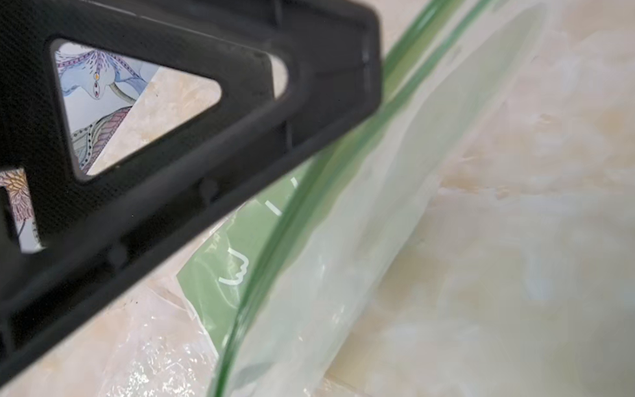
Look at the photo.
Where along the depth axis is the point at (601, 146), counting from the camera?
28.5 cm
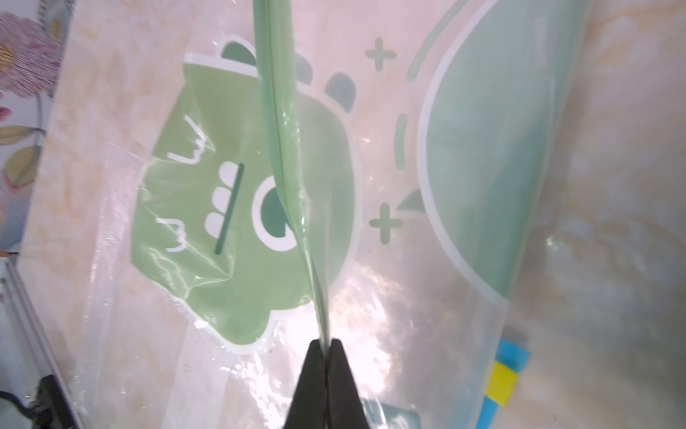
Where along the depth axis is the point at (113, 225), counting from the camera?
24.6 cm
